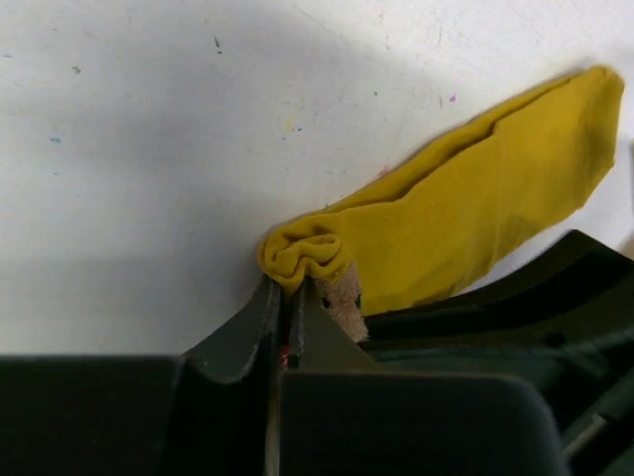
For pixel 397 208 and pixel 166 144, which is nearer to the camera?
pixel 166 144

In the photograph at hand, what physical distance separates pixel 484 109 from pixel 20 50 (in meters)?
0.166

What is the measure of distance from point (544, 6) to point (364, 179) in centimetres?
10.9

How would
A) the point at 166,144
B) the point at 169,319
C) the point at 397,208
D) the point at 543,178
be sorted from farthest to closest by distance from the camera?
1. the point at 543,178
2. the point at 397,208
3. the point at 169,319
4. the point at 166,144

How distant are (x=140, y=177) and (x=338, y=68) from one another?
7.0 centimetres

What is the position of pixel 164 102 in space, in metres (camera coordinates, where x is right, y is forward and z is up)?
(-0.040, 0.113, 0.035)

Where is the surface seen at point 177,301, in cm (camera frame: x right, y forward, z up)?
(-4.5, 13.9, -2.1)

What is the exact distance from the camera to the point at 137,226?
0.122 meters

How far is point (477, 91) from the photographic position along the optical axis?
178 mm

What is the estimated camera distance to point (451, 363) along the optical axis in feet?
0.503

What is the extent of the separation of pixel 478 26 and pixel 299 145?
87mm

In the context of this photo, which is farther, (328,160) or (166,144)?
(328,160)

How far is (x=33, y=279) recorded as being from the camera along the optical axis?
11.2 cm

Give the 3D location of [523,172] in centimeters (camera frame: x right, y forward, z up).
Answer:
(9.8, 20.6, 3.1)

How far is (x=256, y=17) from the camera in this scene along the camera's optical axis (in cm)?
11.7

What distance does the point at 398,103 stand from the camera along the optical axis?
0.517ft

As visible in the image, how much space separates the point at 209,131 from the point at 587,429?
159mm

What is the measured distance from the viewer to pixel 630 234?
0.345 meters

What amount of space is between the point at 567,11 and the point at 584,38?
0.023 meters

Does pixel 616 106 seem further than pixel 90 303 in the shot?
Yes

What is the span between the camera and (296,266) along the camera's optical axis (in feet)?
0.465

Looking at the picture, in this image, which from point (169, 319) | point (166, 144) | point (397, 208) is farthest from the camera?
point (397, 208)

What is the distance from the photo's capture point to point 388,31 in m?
0.143
